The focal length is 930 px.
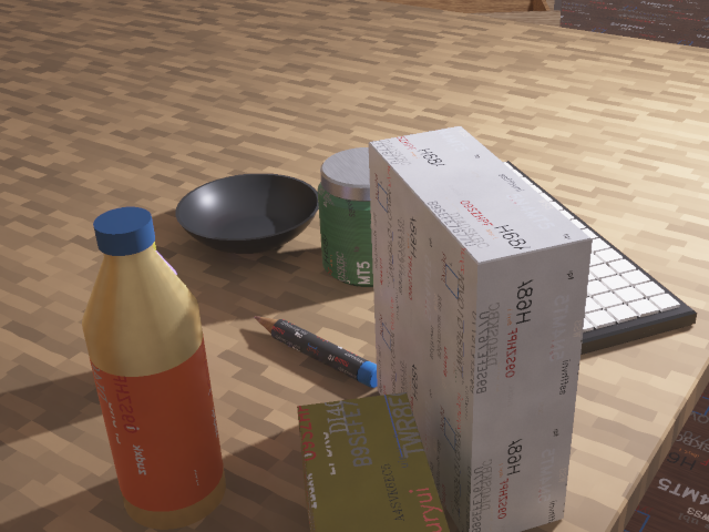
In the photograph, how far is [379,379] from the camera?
0.651 metres

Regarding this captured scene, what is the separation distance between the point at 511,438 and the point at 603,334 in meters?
0.212

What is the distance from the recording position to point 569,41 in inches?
51.50

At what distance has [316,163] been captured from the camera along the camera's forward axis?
3.265ft

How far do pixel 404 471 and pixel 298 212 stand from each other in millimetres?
428

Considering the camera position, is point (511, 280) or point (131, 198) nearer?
point (511, 280)

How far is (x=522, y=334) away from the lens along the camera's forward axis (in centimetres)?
46.8

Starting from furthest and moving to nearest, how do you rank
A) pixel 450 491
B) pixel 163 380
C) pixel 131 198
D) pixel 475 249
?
1. pixel 131 198
2. pixel 450 491
3. pixel 163 380
4. pixel 475 249

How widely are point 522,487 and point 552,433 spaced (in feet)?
0.125

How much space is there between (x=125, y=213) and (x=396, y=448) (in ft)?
0.627

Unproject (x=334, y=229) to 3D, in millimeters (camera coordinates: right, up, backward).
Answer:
(-17, 29, -757)

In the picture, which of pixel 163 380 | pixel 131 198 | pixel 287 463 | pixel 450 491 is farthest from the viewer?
pixel 131 198

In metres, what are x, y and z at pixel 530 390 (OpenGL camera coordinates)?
(0.093, -0.066, -0.489)

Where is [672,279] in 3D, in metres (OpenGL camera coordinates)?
(0.264, -0.012, -0.770)

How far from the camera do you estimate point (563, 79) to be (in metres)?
1.181

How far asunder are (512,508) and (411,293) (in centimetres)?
13.6

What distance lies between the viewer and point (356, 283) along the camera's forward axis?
773mm

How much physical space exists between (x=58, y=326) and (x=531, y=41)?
2.735 feet

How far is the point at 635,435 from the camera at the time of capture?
0.612m

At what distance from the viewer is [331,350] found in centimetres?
67.9

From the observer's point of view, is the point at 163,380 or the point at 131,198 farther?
the point at 131,198

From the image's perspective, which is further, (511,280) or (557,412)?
(557,412)

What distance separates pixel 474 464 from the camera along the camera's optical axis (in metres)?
0.503
